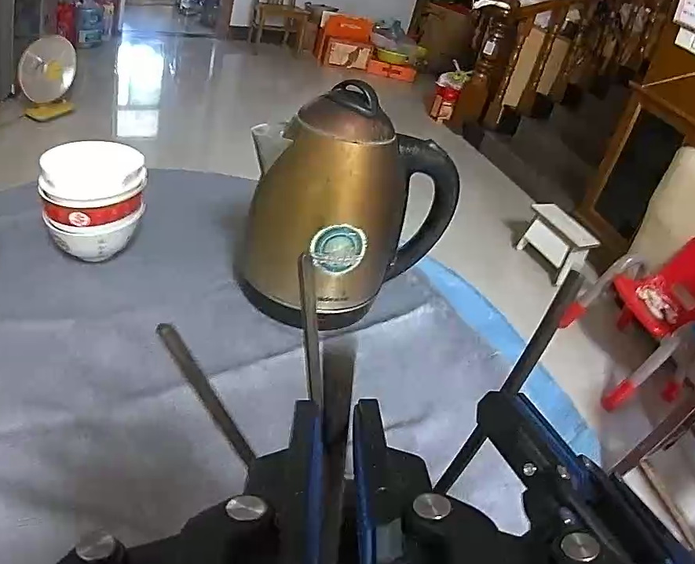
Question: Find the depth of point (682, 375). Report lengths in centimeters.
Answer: 143.1

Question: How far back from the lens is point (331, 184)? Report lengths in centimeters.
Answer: 41.2

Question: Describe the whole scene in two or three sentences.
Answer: A gold-coloured kettle with a black handle stands on a grey cloth, with a stack of bowls to its left and a dark gripper in the foreground. Behind it is a room with a shiny tiled floor, a fan, a small white stool, a red chair and a wooden staircase. Boxes and other household items sit along the back of the room.

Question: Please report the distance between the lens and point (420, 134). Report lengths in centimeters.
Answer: 290.3

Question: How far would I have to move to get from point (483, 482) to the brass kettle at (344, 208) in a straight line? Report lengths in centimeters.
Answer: 27.2

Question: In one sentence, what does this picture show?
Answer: It shows a gripper in front of a metallic kettle and a stack of bowls on a cloth-covered surface inside a home.

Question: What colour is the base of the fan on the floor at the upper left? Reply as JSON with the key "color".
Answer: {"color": "yellow"}

